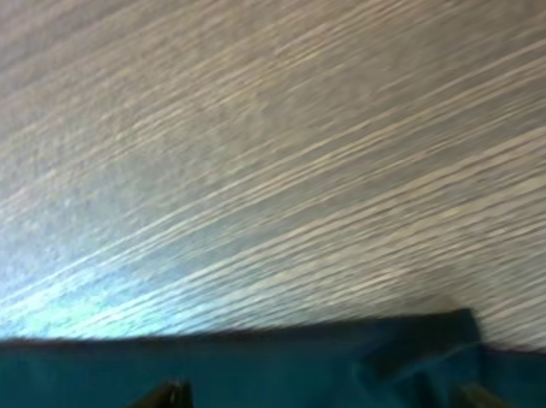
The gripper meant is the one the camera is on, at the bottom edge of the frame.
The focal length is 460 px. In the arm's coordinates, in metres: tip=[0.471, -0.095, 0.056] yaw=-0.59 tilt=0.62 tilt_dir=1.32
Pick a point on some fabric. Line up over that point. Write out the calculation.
Fabric: at (321, 397)
Going straight down, the gripper lands at: (363, 361)
Gap right in the picture ~ -0.015 m
Gap up in the picture ~ -0.012 m
Picture right, in the arm's axes = (cos(yaw), sin(yaw)) = (cos(-0.59), sin(-0.59)) = (0.831, -0.556)
Picture up, in the arm's axes = (-sin(yaw), cos(yaw)) = (0.556, 0.831)
Move = gap right * picture right + gap up * picture up = -0.015 * (0.831, -0.556) + (-0.012) * (0.556, 0.831) = (-0.019, -0.002) m
Target = tip + move = (0.471, -0.095) + (-0.019, -0.002) = (0.452, -0.097) m
Distance to move = sqrt((-0.019)**2 + (-0.002)**2) = 0.019 m
Lined up before moving (within 0.02 m)? 0.019 < 0.02, so yes
